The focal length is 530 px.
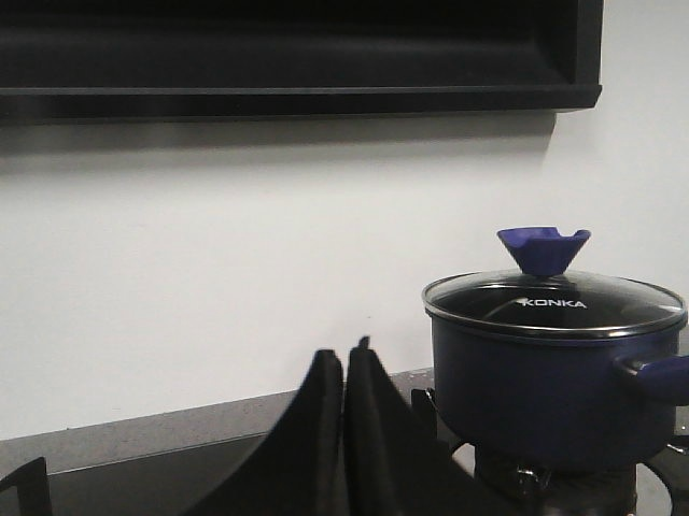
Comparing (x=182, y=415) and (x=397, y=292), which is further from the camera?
(x=397, y=292)

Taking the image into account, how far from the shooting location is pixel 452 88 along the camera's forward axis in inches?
21.77

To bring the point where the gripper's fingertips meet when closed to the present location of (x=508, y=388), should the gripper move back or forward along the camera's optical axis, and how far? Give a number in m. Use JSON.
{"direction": "forward", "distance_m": 0.199}

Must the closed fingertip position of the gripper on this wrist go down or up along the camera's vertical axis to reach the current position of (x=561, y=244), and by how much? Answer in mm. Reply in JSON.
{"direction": "up", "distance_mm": 28}

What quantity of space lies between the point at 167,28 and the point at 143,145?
0.11m

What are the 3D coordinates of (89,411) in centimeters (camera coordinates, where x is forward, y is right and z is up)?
(54.1, -25.8, -17.6)

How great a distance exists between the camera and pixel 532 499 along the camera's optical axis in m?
0.32

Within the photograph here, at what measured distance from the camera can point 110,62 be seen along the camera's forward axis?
474 millimetres

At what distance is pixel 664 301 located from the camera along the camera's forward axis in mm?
341

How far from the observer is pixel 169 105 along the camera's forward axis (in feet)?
1.55

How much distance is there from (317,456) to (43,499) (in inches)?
15.51

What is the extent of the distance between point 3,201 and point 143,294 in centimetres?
15.1

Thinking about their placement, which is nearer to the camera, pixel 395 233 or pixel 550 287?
pixel 550 287

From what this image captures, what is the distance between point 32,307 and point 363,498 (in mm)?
534

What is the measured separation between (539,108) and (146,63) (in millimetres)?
410

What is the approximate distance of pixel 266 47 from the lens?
1.714 ft

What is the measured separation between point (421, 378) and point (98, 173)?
41.8 cm

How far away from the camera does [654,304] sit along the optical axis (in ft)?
1.08

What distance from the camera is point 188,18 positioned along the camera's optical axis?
1.649 ft

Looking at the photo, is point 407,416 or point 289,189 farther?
point 289,189

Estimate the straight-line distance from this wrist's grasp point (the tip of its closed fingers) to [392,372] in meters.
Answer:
0.54

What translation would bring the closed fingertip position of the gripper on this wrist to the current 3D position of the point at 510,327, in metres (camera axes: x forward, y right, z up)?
(0.191, 0.096, -0.019)

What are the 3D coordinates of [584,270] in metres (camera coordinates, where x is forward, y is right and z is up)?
(0.709, 0.317, -0.045)

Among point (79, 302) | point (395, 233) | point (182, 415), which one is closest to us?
point (79, 302)

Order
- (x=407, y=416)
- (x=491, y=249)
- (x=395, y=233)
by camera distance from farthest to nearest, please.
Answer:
1. (x=491, y=249)
2. (x=395, y=233)
3. (x=407, y=416)

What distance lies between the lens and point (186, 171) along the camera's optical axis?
1.786ft

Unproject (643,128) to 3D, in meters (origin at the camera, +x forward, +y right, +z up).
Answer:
(0.716, 0.398, 0.145)
